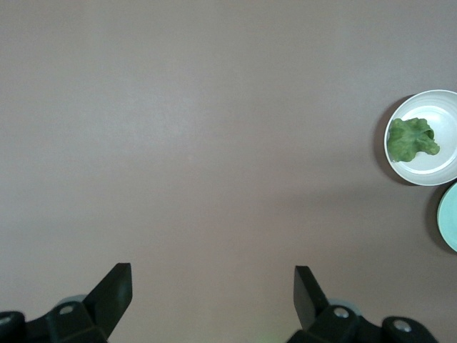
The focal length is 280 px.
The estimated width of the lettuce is nine centimetres.
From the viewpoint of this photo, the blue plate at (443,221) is sixty centimetres away.
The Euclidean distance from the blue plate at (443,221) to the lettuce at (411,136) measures twenty-one centimetres.
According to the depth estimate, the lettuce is fifty-seven centimetres from the camera.
